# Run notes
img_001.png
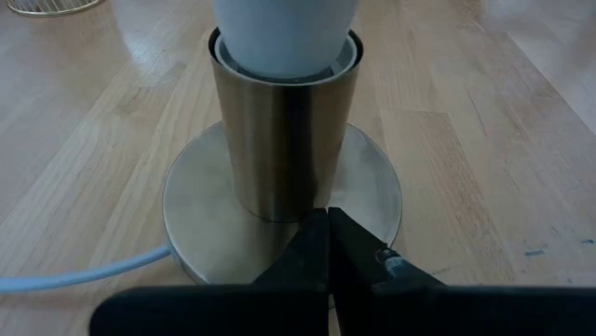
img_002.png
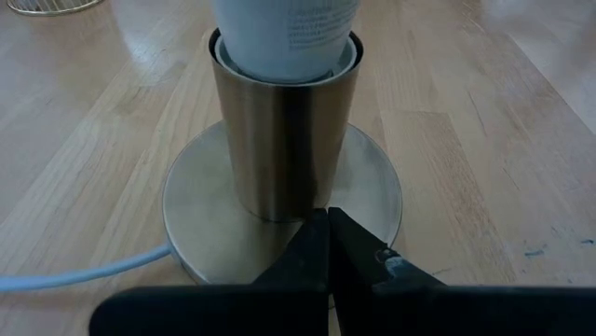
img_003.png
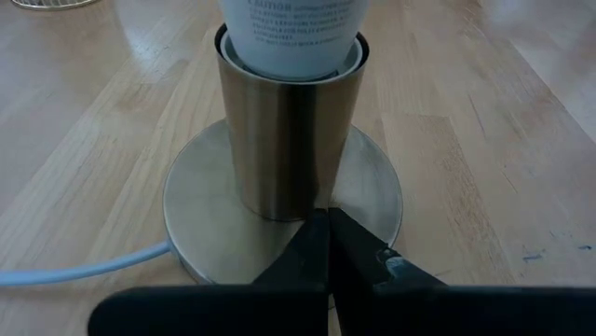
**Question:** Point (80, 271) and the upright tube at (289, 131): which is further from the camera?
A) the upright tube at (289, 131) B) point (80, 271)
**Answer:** B)

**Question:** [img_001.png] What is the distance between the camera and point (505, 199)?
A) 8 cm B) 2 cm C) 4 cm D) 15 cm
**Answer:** D)

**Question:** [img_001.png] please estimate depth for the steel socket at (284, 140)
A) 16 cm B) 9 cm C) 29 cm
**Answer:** B)

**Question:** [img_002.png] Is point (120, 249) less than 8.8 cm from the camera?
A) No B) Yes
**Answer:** A)

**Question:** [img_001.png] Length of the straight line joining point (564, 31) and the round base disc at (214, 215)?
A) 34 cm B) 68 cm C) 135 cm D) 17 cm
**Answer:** A)

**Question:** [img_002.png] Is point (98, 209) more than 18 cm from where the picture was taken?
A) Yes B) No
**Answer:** B)

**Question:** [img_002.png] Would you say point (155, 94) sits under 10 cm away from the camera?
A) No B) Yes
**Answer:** A)

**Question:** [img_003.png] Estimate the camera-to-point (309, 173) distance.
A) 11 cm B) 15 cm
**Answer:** A)

